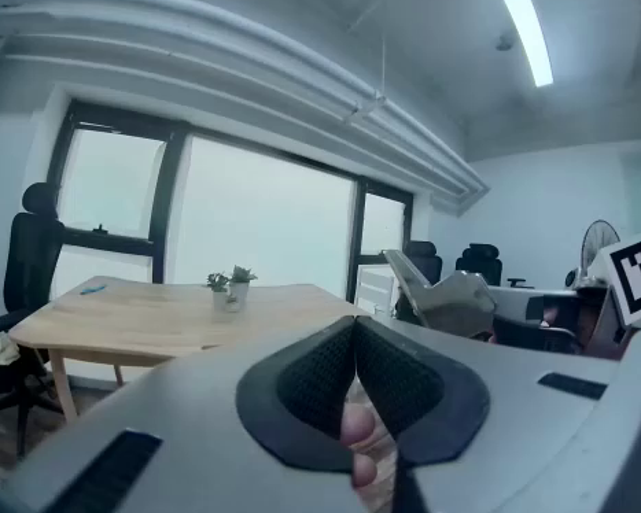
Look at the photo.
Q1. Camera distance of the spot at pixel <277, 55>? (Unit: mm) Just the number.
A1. 790

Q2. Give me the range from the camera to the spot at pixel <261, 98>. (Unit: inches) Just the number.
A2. 46.2

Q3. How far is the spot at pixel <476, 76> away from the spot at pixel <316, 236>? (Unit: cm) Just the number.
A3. 286.6

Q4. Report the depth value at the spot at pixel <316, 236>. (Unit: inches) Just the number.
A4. 77.8

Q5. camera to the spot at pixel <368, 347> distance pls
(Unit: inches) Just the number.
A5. 4.2

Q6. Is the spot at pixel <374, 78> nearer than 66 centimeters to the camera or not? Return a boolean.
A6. false

